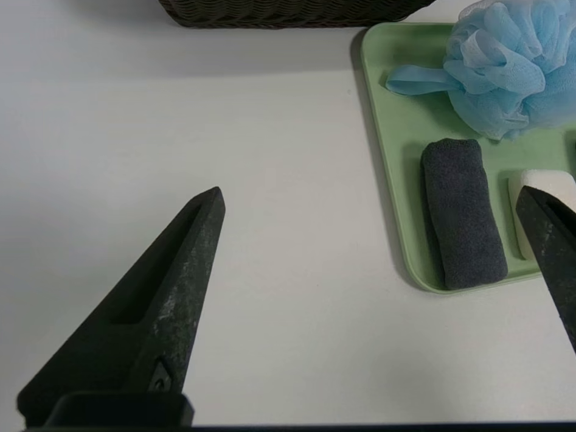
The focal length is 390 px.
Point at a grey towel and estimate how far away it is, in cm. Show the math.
Pixel: (455, 178)
Edges: (445, 139), (478, 285)
Span in pixels = sqrt((478 - 445)**2 + (285 - 139)**2) = 150 px
True span ~ 12.5 cm
Depth = focal length * true span / span in pixels = 390 * 12.5 / 150 = 32.5 cm
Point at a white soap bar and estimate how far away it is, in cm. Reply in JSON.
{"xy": [553, 181], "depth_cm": 36.7}
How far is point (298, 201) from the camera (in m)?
0.337
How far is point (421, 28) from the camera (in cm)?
40.2
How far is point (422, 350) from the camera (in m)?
0.330
